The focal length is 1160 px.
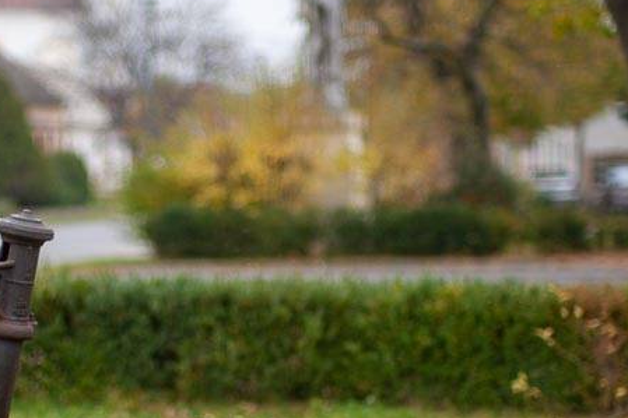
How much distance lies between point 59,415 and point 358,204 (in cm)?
1444

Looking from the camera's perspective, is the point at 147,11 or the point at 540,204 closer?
the point at 540,204

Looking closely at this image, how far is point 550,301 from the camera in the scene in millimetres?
8202

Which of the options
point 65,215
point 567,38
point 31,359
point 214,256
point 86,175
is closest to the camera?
point 31,359

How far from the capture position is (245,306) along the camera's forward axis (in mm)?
8327

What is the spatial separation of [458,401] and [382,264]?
1160 cm

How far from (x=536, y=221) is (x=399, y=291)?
44.3 ft

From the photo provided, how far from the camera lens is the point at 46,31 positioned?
249ft

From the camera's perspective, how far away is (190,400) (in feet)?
27.3

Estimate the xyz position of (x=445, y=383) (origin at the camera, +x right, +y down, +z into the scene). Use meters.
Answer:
(0.93, 1.25, 8.34)

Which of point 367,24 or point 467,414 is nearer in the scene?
point 467,414

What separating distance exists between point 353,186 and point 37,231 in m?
18.4

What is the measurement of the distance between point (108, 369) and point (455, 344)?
2477 mm

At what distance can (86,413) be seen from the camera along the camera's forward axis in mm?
7751

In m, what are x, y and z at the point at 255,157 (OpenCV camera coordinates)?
(-1.06, -0.93, 20.93)

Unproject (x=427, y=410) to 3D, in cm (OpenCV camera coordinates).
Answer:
(80, 142, 823)

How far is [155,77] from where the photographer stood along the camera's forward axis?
198 feet

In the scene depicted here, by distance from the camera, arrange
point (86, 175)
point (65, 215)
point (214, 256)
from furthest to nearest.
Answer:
point (86, 175) > point (65, 215) > point (214, 256)

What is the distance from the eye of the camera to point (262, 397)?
27.5ft

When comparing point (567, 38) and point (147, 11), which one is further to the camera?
point (147, 11)

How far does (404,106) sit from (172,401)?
16.5 metres

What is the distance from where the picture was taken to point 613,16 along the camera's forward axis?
1165 centimetres

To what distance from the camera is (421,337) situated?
8.28 metres
